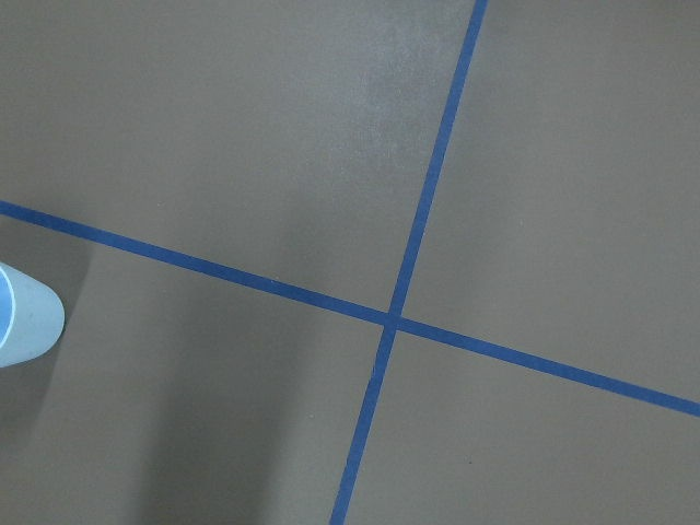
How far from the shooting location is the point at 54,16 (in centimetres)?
40.5

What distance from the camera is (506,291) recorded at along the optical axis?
0.401 meters

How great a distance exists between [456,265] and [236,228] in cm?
17.5

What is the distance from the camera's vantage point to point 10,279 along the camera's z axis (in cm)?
29.4

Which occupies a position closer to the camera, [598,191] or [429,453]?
[429,453]

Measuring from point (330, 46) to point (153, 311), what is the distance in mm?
256

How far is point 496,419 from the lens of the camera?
386 millimetres

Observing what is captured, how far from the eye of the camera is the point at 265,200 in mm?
396

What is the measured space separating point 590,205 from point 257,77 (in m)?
0.292

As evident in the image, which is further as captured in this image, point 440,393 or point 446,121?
point 446,121

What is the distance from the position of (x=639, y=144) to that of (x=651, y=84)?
5.7 cm

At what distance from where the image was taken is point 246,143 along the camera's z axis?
40.2cm

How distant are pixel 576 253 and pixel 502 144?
10.7 cm

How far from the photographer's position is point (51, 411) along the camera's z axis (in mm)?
363

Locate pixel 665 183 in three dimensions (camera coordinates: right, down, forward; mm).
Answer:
(266, -65, 424)

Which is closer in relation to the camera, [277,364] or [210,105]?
[277,364]

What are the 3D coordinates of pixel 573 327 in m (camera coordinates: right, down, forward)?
(0.177, 0.053, 0.401)

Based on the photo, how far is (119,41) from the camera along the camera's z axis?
0.406 meters

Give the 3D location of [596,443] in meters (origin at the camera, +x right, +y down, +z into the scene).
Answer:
(0.190, 0.141, 0.389)

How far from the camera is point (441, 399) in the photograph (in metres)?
0.385
